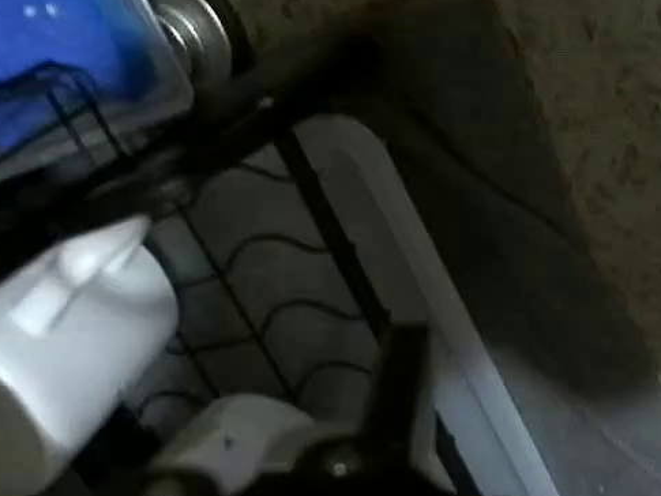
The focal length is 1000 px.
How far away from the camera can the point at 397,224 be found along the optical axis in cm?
45.4

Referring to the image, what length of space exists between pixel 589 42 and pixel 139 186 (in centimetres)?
19.3

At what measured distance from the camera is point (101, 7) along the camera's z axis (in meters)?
0.413

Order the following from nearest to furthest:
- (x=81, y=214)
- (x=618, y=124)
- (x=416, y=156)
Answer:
1. (x=81, y=214)
2. (x=618, y=124)
3. (x=416, y=156)

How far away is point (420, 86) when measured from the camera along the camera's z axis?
457 mm

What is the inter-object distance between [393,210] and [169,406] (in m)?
0.202

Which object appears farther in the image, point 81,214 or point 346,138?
point 346,138

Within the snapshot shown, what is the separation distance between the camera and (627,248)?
0.458 meters

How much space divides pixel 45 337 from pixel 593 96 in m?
0.256

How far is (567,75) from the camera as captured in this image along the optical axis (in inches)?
16.89

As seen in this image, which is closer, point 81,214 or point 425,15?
point 81,214

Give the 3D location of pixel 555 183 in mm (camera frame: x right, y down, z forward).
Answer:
(104, -30, 453)

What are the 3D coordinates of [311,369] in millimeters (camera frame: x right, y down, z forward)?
(-8, 61, 512)

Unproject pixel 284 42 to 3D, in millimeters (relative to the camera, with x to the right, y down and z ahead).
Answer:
(-20, -97, 482)

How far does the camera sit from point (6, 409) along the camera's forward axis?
1.479ft

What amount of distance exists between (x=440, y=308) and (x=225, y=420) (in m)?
0.121

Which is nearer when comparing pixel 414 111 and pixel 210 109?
pixel 210 109

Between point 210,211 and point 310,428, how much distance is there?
0.376 feet

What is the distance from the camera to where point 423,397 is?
0.135 meters

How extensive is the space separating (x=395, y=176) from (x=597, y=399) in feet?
0.514

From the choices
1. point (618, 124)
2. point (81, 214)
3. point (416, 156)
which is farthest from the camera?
point (416, 156)

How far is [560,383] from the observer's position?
49.0 cm

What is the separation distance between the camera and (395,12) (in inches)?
17.64
